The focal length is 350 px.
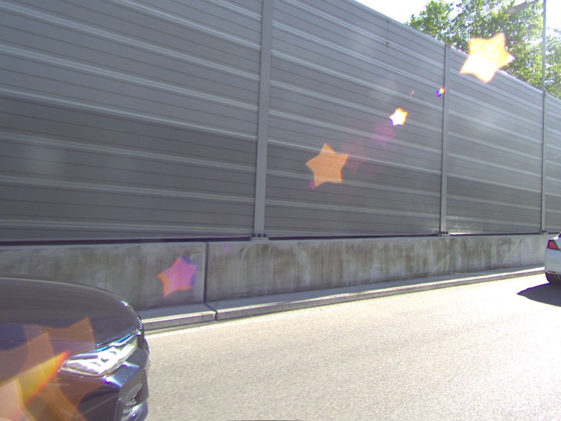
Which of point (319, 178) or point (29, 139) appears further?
point (319, 178)

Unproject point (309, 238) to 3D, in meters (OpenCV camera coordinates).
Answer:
(0.52, 0.48, 6.18)

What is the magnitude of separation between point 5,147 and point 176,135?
6.77 feet

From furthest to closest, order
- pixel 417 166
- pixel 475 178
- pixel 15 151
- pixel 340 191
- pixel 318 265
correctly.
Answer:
pixel 475 178 → pixel 417 166 → pixel 340 191 → pixel 318 265 → pixel 15 151

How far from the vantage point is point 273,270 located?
574 cm

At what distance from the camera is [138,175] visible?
4805 mm

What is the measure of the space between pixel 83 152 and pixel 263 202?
2.77 m

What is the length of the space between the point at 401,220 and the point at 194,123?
4948 millimetres

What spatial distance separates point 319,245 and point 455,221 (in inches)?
177

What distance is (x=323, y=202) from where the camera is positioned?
6554 mm

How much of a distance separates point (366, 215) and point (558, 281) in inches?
191

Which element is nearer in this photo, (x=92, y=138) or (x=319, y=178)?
(x=92, y=138)

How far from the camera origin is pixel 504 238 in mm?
9700

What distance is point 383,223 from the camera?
292 inches

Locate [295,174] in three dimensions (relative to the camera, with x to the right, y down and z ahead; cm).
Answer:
(27, -63, 623)

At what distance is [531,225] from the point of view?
10805mm

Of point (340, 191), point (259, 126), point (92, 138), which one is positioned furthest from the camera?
point (340, 191)

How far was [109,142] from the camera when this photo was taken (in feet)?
15.2

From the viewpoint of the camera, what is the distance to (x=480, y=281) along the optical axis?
25.7ft

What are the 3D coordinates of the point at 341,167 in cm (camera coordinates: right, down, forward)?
(118, -81, 680)

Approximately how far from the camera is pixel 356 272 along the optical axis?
6.73 meters

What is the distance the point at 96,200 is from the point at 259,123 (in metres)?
2.77

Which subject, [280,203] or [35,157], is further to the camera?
[280,203]
